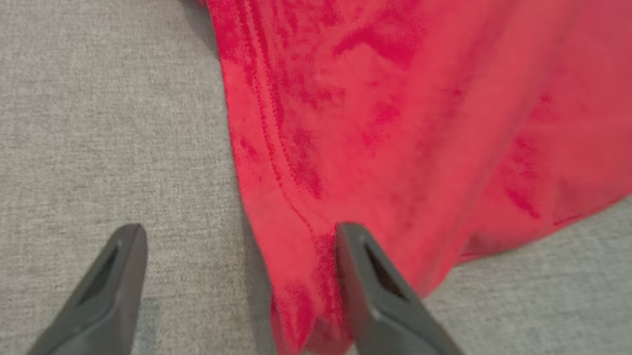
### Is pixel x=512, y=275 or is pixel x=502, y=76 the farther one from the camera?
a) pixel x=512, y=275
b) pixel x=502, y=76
b)

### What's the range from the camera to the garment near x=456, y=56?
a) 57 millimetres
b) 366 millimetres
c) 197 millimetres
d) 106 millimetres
c)

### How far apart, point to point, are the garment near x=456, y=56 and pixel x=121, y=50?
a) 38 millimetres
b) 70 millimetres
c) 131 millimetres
c)

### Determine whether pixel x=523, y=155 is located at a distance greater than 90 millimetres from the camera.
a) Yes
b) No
a)

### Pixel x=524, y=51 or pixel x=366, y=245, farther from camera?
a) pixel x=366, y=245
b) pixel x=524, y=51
b)

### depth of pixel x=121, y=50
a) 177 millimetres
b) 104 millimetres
a)

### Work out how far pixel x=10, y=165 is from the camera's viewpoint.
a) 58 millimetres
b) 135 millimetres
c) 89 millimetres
b)

